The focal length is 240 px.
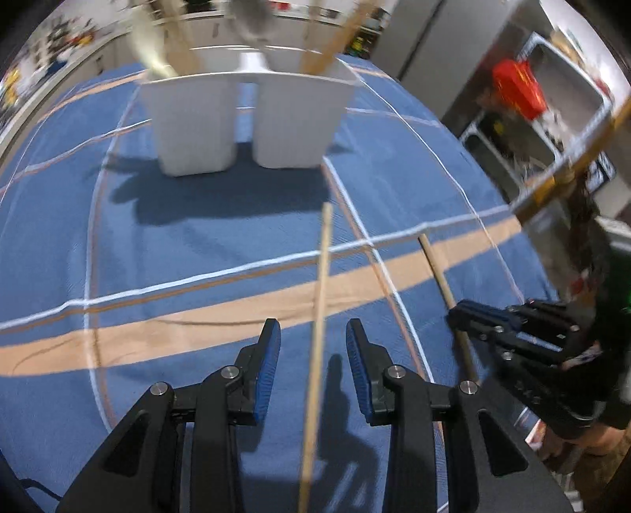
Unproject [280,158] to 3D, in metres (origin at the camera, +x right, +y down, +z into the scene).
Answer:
(-0.028, -0.087, 0.186)

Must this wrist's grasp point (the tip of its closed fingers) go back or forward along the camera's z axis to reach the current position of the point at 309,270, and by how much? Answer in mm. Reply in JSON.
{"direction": "forward", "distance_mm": 32}

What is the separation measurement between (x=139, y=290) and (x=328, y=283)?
5.02 inches

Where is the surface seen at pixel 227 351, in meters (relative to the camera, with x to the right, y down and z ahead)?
(-0.050, 0.050, 0.127)

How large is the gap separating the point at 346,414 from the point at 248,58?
24.0 cm

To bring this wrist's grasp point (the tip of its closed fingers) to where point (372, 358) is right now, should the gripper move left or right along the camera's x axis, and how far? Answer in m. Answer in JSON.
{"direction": "right", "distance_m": 0.023}

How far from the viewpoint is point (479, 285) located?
0.664ft

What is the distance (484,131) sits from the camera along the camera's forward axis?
1.152 metres

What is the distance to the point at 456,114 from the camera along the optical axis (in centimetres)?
109.2

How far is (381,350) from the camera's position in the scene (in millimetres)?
94

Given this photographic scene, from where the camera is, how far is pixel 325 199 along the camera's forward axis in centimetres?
19.5

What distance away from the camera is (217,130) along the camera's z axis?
142mm

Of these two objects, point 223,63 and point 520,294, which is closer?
point 223,63

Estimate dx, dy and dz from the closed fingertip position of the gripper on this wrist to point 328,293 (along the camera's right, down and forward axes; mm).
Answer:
(10, -15, 28)

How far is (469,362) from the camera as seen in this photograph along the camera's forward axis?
0.161 m

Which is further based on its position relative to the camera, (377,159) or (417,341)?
(377,159)

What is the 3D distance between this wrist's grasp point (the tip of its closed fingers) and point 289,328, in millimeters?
20

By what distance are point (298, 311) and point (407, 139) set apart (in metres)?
0.282

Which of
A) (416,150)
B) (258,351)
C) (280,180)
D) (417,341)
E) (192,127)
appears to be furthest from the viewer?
(416,150)

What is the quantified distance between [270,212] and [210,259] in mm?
57

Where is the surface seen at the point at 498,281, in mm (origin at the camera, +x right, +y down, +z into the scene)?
(206, 20, 214)

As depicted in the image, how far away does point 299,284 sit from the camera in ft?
0.515

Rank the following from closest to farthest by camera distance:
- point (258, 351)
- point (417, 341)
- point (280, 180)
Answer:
1. point (258, 351)
2. point (417, 341)
3. point (280, 180)

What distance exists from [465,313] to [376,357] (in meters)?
0.112

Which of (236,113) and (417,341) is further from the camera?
(417,341)

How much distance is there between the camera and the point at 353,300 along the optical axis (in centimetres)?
16.1

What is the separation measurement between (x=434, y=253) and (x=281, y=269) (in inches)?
5.44
